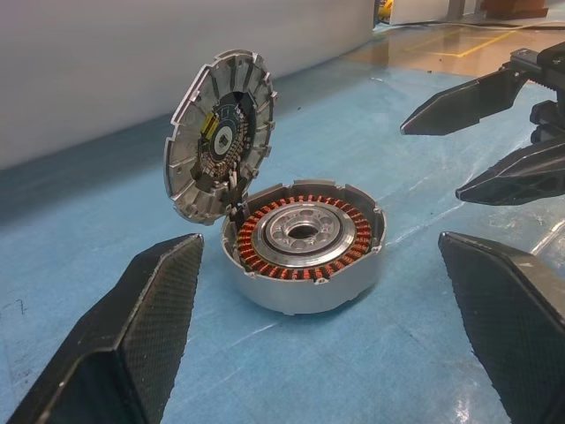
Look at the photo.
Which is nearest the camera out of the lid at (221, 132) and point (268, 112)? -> Between the lid at (221, 132) and point (268, 112), the one that comes first in depth is the lid at (221, 132).
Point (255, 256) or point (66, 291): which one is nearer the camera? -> From the camera's viewpoint, the closer of point (255, 256) and point (66, 291) is point (255, 256).
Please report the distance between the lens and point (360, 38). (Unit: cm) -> In this image, the depth of point (360, 38) is roughly 79.1 centimetres.
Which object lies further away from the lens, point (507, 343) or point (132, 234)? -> When point (507, 343) and point (132, 234) are compared by camera distance, the farther is point (132, 234).
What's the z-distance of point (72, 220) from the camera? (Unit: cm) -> The distance from the camera to point (72, 220) is 30.6 centimetres.
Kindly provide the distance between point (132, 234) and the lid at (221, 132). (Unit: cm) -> A straight line from point (132, 234) to the lid at (221, 132) would be 14.1 centimetres long.
